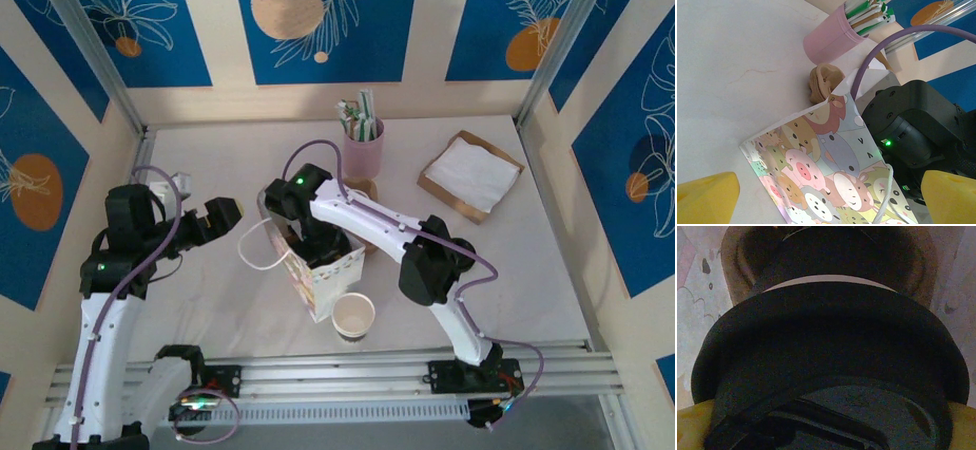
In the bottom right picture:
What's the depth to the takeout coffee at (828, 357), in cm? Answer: 6.7 cm.
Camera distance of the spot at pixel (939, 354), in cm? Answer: 8.2 cm.
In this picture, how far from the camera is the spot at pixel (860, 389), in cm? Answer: 6.9 cm.
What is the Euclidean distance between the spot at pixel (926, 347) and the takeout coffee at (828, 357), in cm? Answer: 3.1 cm.
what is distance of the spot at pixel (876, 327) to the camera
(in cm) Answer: 7.5 cm.
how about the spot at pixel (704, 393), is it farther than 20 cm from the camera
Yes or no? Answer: No.
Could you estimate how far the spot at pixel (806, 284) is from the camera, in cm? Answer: 7.7 cm.
